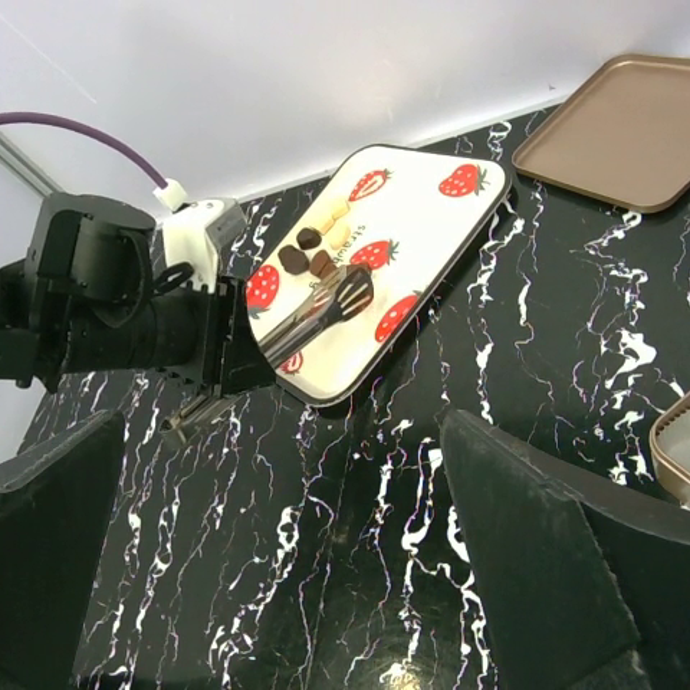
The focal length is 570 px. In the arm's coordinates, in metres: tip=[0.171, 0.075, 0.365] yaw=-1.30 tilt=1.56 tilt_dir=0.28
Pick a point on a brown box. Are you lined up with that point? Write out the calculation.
Brown box: pixel (679, 482)
Going straight down, the gripper lands at: (557, 659)
Gap right in the image: about 0.111 m
Gap up in the image: about 0.085 m
Image right, in the arm's axes = (cos(yaw), sin(yaw)) = (cos(-1.30), sin(-1.30)) = (0.267, -0.964)
Image up, in the arm's axes = (-sin(yaw), cos(yaw)) = (0.964, 0.267)
Move = gap right * image right + gap up * image up = 0.111 * (0.267, -0.964) + 0.085 * (0.964, 0.267) = (0.112, -0.084) m
Target = tip + move = (0.171, 0.075) + (0.112, -0.084) = (0.283, -0.009) m
Distance to move = sqrt(0.112^2 + (-0.084)^2) = 0.140 m
Lined up (within 0.02 m)? 0.140 >= 0.02, so no
